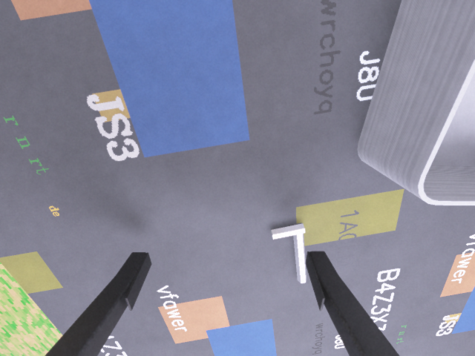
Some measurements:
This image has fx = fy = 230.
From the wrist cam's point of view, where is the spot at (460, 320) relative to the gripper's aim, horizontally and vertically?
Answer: right by 23.9 cm and down by 13.6 cm
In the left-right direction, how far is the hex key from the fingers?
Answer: right by 4.9 cm
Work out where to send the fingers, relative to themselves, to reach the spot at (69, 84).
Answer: left by 7.7 cm, up by 9.6 cm and forward by 2.1 cm
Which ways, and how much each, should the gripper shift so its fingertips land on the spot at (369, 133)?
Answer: right by 8.1 cm, up by 6.9 cm and forward by 2.8 cm
